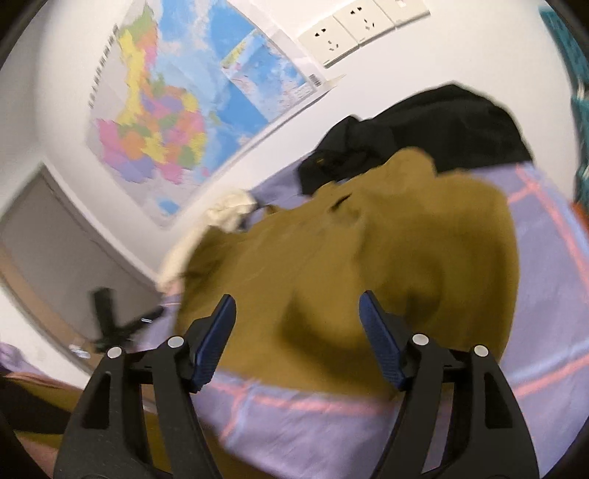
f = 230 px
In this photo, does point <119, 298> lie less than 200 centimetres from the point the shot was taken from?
yes

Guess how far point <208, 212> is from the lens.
59.8 centimetres

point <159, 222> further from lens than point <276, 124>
yes

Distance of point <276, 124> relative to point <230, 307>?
45.8 centimetres

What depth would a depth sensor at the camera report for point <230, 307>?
10.2 centimetres

